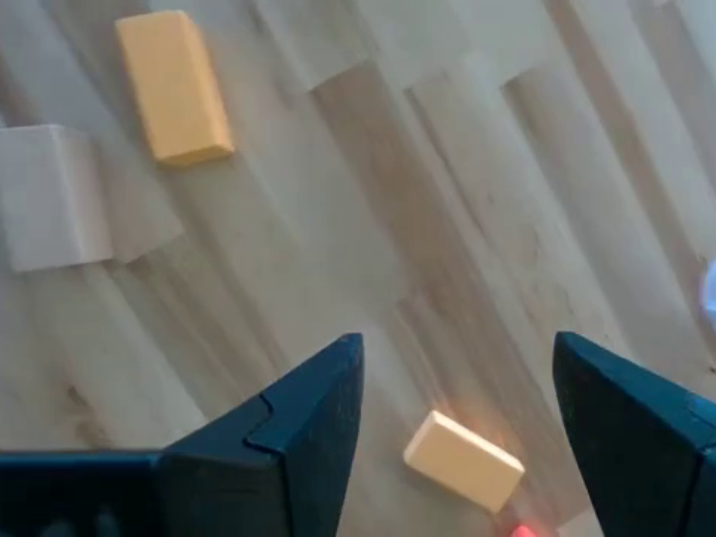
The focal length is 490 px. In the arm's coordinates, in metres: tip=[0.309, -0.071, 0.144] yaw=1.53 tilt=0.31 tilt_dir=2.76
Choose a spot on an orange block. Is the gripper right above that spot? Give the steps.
Orange block: pixel (464, 458)
Going straight down, the gripper lands at: (407, 285)
Error right in the picture ~ 0.030 m
Error up in the picture ~ -0.094 m
Picture right, in the arm's axes = (cos(yaw), sin(yaw)) = (cos(1.53), sin(1.53)) = (0.041, 0.999)
Picture up, in the arm's axes = (-sin(yaw), cos(yaw)) = (-0.999, 0.041)
Move = error right * picture right + error up * picture up = 0.030 * (0.041, 0.999) + (-0.094) * (-0.999, 0.041) = (0.095, 0.026) m
New position = tip + move = (0.309, -0.071) + (0.095, 0.026) = (0.404, -0.045) m
Length of the move = sqrt(0.095**2 + 0.026**2) = 0.098 m
Lined up (within 0.02 m)? 0.098 >= 0.02, so no
